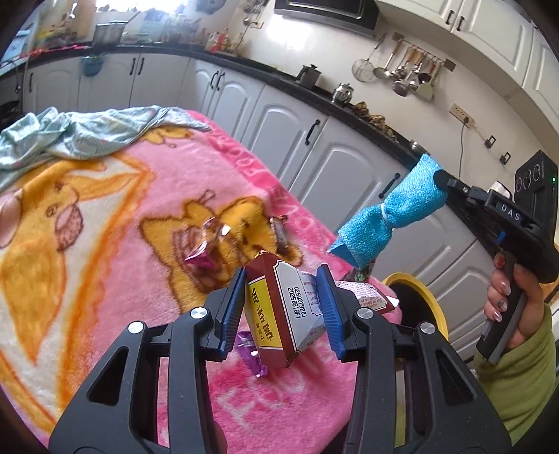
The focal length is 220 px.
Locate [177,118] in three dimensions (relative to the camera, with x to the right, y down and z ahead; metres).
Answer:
(-0.284, -0.287, 0.502)

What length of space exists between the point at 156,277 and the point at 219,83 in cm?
131.5

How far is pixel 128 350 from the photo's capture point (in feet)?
0.17

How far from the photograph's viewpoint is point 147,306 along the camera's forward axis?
6.94 inches

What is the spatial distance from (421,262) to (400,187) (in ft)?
2.41

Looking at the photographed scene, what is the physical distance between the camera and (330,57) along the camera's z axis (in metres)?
1.16

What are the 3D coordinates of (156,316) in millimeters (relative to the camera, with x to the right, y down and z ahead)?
(-122, 94, 174)

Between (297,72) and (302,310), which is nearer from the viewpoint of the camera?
(302,310)

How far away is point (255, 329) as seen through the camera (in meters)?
0.10

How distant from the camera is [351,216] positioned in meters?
0.90

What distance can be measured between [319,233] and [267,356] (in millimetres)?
305

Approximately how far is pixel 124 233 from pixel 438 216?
2.994 ft

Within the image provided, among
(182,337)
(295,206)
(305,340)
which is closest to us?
(182,337)

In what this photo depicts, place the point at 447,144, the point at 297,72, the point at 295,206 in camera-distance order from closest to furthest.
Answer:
1. the point at 295,206
2. the point at 447,144
3. the point at 297,72

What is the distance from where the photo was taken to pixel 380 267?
0.88 meters

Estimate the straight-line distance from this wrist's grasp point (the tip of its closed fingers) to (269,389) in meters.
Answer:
0.14

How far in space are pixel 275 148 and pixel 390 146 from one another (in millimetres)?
556

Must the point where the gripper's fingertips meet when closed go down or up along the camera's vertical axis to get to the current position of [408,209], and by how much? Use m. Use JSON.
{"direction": "up", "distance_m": 0.048}

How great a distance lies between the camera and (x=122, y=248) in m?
0.20

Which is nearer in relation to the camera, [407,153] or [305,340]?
[305,340]

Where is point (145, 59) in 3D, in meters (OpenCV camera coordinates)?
(-0.911, -1.100, 0.925)

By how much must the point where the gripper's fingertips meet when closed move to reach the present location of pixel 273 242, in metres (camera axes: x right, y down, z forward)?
(-0.008, -0.003, 0.195)

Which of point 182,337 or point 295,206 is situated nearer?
point 182,337

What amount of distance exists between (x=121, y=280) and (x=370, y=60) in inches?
62.11

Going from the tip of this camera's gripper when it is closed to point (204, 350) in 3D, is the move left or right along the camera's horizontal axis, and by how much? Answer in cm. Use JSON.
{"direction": "left", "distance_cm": 2.7}

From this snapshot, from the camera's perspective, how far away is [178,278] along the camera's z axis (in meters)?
0.22

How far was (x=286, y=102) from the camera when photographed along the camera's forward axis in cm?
90.3
